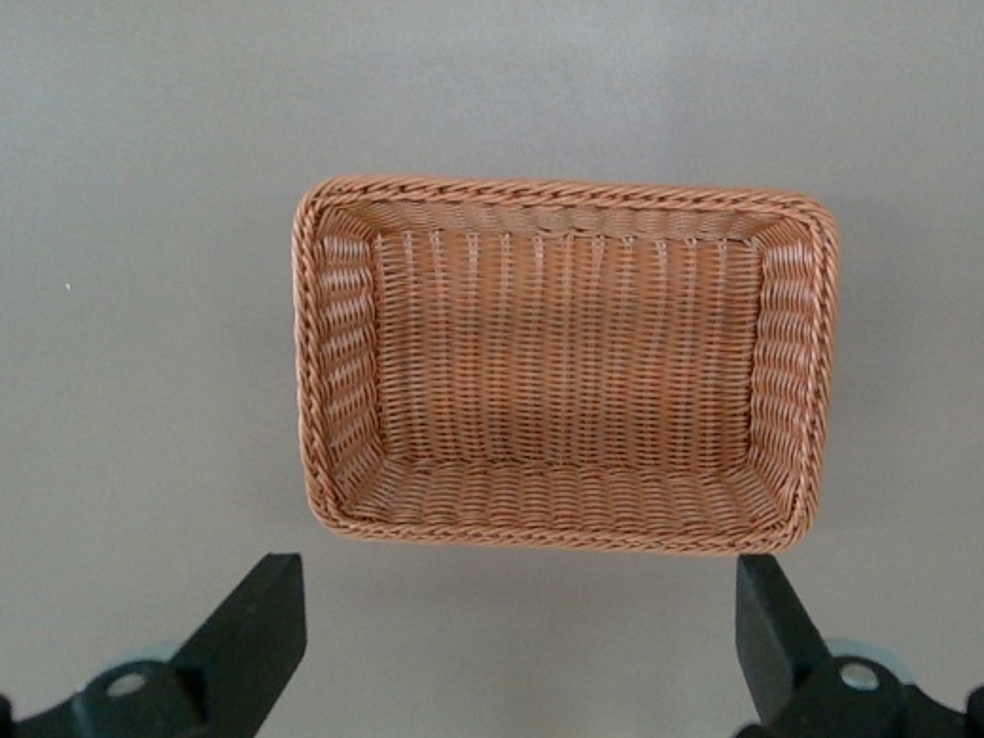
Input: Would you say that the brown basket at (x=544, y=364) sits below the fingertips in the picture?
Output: No.
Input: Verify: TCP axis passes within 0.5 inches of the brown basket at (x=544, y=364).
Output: No.
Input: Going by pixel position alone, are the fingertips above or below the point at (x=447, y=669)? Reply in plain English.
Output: The fingertips appear above the point at (x=447, y=669) in the image.
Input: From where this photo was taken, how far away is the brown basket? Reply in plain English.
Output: About 21.0 inches.
